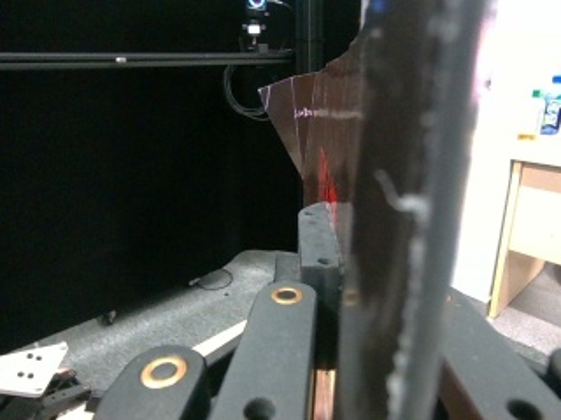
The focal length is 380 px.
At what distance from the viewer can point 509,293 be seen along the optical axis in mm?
1562

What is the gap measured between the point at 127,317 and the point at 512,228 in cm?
161.2

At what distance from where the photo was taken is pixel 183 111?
1436 millimetres

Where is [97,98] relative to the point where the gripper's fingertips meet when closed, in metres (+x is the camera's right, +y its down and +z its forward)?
(-0.594, -0.359, 1.125)

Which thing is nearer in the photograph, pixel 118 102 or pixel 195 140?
pixel 118 102

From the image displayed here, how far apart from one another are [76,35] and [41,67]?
16.7cm

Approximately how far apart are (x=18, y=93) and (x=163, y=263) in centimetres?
78.8

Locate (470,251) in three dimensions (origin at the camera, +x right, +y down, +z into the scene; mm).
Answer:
(778, 169, 1509)

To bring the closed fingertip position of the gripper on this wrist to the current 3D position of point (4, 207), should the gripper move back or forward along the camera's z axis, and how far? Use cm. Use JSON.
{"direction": "forward", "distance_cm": 106.7}

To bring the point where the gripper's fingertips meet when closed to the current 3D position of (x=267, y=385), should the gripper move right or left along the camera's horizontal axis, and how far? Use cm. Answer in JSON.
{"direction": "left", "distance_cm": 1.8}

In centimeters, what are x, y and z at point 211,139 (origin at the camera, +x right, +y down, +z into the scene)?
(-27.6, -28.5, 154.9)

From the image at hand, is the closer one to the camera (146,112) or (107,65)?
(107,65)

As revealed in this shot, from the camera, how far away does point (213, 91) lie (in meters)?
1.486

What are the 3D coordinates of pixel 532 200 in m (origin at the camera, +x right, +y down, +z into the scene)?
(0.896, -0.034, 1.296)

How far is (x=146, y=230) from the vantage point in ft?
4.940

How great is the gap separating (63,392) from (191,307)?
1.375m

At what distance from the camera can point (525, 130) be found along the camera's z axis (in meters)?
1.273

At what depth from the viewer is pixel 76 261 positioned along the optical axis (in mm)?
1376

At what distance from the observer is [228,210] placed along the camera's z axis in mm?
1724

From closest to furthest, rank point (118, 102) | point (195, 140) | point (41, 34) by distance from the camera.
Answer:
point (41, 34)
point (118, 102)
point (195, 140)

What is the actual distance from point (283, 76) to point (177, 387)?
1.663 meters

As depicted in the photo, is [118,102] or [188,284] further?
[188,284]

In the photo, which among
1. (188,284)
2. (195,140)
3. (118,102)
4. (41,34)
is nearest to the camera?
(41,34)

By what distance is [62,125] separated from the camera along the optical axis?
1.200 m

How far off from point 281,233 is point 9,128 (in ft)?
3.600

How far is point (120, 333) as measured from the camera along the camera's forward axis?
158.2 cm

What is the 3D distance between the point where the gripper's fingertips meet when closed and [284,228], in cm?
168.9
